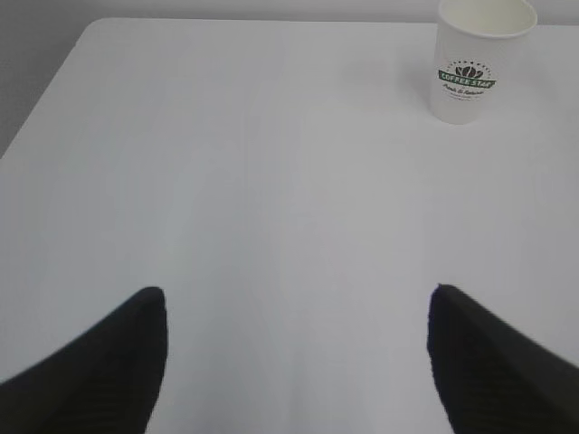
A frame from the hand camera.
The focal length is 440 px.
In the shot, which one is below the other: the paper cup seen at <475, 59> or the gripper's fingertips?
the gripper's fingertips
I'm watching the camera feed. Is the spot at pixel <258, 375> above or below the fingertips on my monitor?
below
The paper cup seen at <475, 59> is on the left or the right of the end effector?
right
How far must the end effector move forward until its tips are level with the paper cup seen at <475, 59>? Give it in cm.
35.7 cm
